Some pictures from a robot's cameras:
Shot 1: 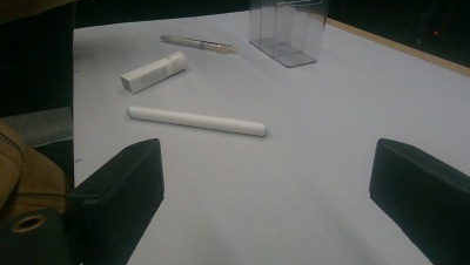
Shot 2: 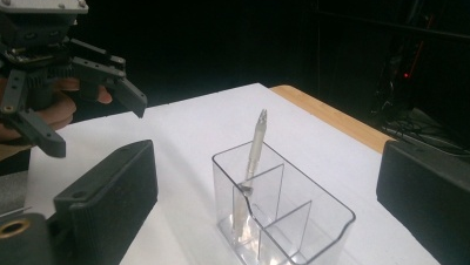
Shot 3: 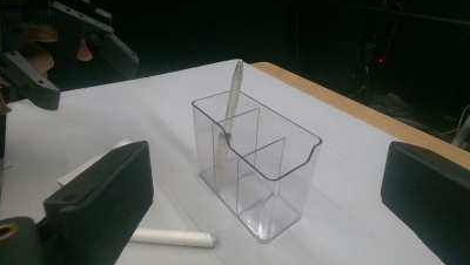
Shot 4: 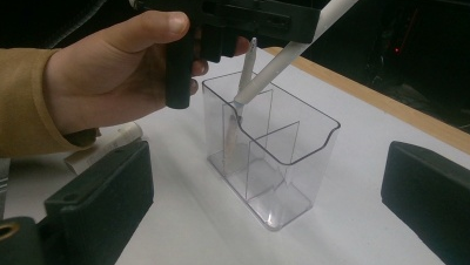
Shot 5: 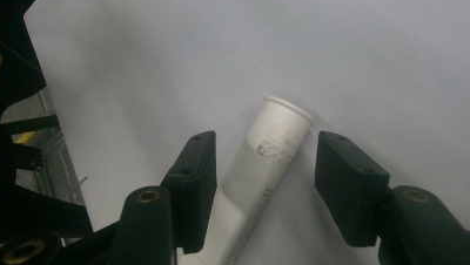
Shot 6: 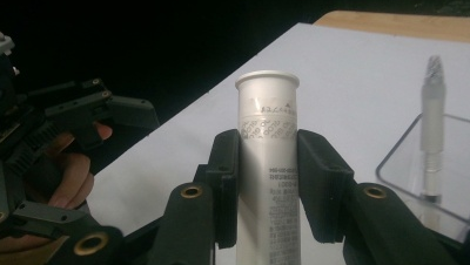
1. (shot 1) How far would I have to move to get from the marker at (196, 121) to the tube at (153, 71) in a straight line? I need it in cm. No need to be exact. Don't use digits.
Eleven centimetres
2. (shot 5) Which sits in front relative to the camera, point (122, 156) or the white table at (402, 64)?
The white table at (402, 64)
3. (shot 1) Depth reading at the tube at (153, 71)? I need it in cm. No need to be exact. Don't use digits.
Thirty-two centimetres
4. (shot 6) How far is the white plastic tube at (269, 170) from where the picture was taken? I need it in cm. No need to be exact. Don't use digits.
Eight centimetres
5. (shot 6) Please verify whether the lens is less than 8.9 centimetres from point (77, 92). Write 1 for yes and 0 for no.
0
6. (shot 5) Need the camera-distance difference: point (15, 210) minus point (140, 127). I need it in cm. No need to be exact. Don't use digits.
Nine centimetres
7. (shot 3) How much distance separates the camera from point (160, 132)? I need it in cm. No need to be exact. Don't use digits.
Forty centimetres
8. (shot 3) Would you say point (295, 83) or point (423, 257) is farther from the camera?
Point (295, 83)
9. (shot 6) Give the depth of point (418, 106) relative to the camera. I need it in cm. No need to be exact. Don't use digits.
Twenty-eight centimetres
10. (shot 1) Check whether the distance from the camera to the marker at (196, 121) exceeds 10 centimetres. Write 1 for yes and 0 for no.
1
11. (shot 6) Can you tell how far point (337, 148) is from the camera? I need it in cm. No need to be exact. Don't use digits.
Twenty-eight centimetres
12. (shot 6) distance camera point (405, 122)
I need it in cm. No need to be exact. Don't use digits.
Twenty-seven centimetres
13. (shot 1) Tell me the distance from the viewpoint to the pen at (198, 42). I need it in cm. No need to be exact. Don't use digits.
Forty-three centimetres
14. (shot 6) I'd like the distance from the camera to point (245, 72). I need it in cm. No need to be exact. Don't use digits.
Forty-six centimetres
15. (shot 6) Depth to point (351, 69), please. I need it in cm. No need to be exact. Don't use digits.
Thirty-seven centimetres
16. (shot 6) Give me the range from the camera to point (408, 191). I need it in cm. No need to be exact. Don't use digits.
Twenty-two centimetres
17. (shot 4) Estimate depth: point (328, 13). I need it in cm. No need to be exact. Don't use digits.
Seventeen centimetres
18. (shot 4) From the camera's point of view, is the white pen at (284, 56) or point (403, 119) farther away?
Point (403, 119)
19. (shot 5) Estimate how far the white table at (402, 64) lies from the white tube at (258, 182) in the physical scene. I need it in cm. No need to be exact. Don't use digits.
Nine centimetres
